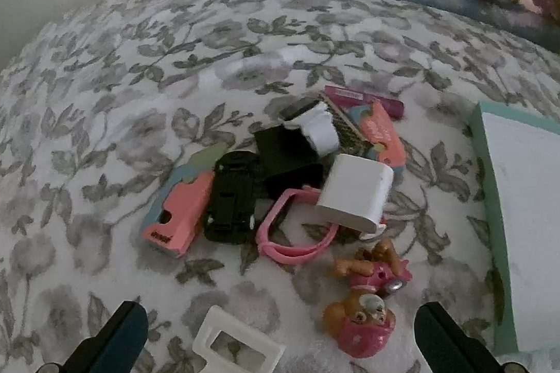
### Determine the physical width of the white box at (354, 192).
4.2 cm

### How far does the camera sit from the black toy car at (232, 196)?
22.3 cm

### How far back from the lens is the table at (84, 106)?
32.2 cm

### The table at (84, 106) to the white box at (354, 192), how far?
33.5 cm

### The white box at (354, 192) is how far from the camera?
19.9 cm

